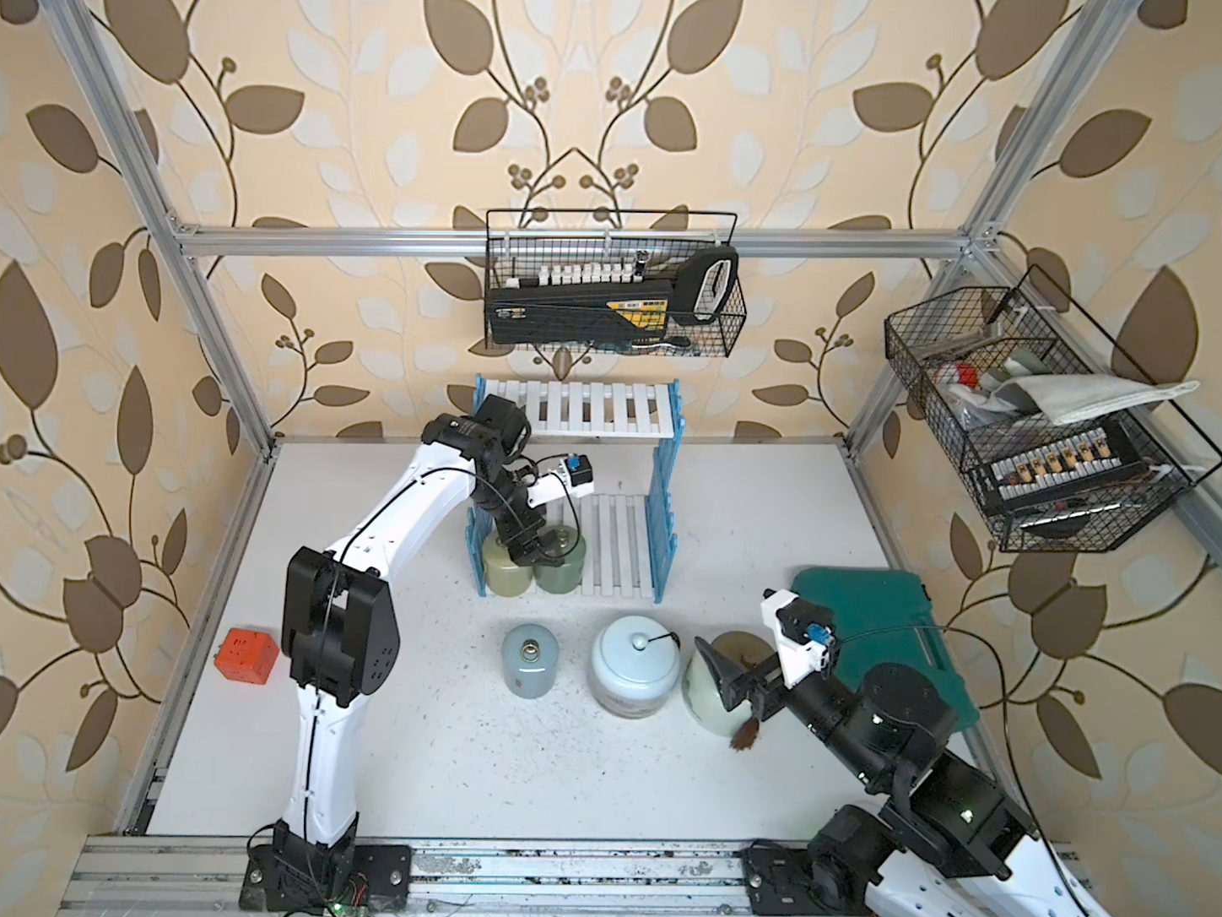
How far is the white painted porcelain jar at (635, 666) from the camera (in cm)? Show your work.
Physical span ≈ 13.5 cm
Endpoints: (635, 615), (635, 718)
Span in pixels = 718 - 615 = 103 px
Focal length ≈ 620 px
Distance from the camera = focal length * physical span / span in pixels = 620 * 13.5 / 103 = 81.3 cm
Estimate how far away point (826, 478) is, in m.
1.189
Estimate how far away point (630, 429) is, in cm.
86.6
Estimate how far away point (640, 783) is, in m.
0.841
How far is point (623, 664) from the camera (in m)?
0.823
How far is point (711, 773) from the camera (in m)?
0.842
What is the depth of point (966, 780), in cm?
52.2
